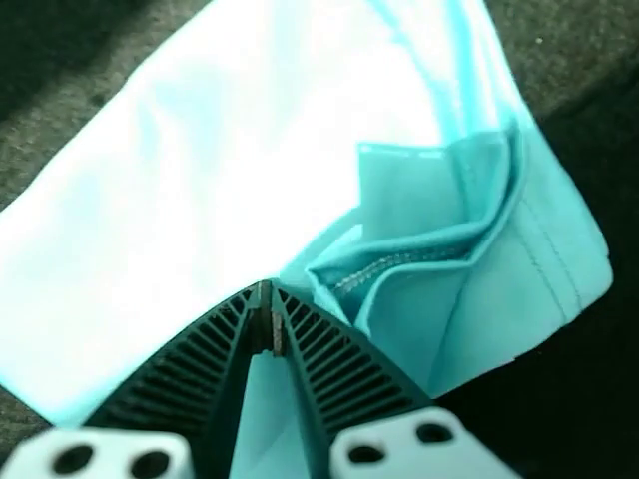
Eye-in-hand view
Need depth of point (220, 213) from the camera.
A. 5.5 inches
B. 17.0 inches
C. 9.7 inches
A. 5.5 inches
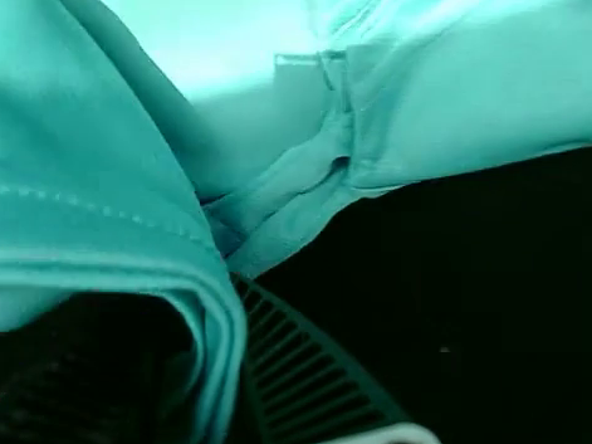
Need depth of point (405, 180) from the camera.
A. 6.9 inches
B. 3.2 inches
A. 6.9 inches
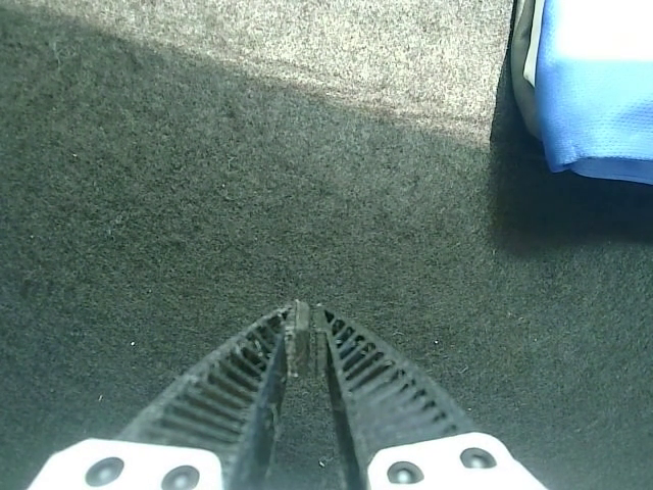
Need depth of point (317, 191) from the camera.
A. 8.0 inches
B. 11.6 inches
A. 8.0 inches
